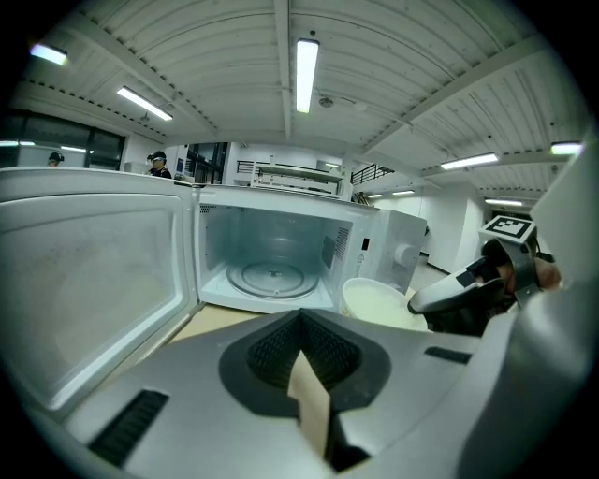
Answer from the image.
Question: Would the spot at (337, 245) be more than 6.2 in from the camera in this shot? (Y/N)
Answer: Y

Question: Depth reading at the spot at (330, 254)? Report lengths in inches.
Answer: 14.2 in

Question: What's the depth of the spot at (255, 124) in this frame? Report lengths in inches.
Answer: 105.8 in

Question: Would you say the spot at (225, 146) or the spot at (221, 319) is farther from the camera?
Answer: The spot at (225, 146)

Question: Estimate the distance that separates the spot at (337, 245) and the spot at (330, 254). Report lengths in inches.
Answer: 1.8 in

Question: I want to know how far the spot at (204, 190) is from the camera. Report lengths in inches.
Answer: 8.6 in

